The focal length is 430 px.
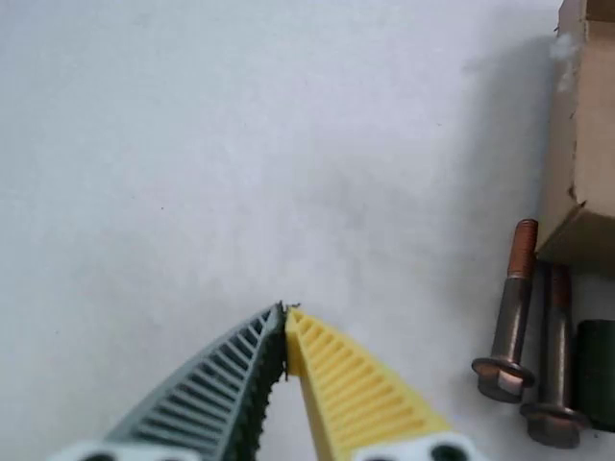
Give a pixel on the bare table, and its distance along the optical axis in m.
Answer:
[193, 144], 0.235 m

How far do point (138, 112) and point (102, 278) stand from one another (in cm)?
10.2

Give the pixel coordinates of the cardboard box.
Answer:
(581, 133)

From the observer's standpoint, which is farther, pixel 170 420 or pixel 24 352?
pixel 24 352

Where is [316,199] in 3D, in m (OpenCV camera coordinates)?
(0.004, -0.015, 0.209)

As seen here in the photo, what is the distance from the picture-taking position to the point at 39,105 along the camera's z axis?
0.266m

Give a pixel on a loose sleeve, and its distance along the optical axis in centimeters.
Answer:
(598,375), 14.1 centimeters

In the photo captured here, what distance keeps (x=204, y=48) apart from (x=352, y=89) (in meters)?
0.100

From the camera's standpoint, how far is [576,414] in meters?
0.136

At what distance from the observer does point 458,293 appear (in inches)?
7.02

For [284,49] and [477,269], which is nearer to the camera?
[477,269]

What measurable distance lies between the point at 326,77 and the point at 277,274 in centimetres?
11.9

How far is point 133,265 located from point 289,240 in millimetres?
75

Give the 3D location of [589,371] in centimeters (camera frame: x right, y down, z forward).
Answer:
(9.3, 4.6, 14.3)

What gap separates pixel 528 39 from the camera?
0.236 meters

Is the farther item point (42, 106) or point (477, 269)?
point (42, 106)

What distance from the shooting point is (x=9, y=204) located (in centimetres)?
23.4

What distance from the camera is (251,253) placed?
20.0 centimetres

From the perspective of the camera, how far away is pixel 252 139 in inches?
9.09

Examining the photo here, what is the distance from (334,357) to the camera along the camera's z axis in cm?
10.5
